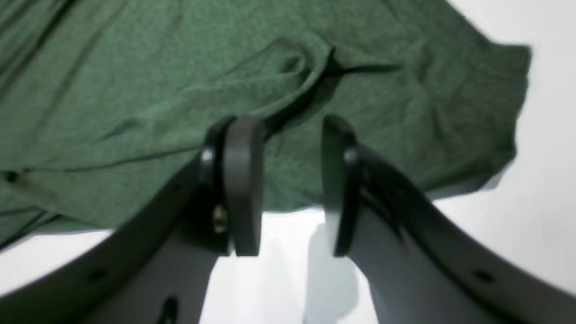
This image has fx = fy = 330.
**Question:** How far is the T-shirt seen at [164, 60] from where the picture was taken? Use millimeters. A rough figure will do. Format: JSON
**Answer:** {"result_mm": 286}

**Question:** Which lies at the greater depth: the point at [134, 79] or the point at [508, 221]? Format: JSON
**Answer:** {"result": "point at [134, 79]"}

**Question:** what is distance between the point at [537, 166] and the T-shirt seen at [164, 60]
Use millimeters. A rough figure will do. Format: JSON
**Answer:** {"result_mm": 281}

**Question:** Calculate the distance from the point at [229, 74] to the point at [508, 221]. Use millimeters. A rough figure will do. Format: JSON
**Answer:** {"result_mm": 211}

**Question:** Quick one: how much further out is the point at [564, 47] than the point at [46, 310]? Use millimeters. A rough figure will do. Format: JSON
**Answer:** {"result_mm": 140}

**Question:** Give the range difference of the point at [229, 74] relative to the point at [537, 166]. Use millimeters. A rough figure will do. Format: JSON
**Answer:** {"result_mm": 86}

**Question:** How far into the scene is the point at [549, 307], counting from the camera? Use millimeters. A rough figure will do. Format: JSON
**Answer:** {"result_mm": 46}

